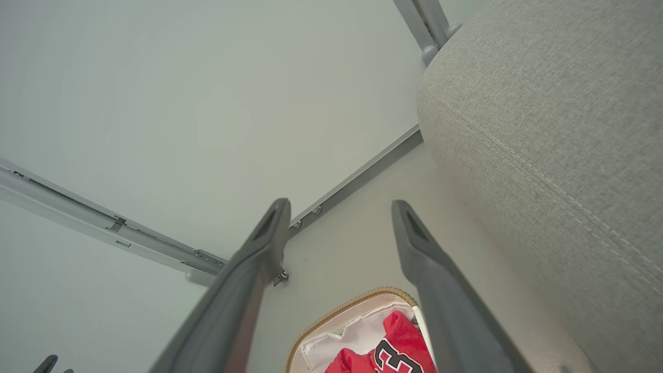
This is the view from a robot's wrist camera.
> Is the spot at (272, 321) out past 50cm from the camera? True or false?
true
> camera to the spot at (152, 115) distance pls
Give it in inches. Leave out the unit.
25
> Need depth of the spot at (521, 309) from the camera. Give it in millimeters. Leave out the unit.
422
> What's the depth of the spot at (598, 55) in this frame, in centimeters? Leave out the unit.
17
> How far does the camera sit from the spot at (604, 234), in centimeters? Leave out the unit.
15
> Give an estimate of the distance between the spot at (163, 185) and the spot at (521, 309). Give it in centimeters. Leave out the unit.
96
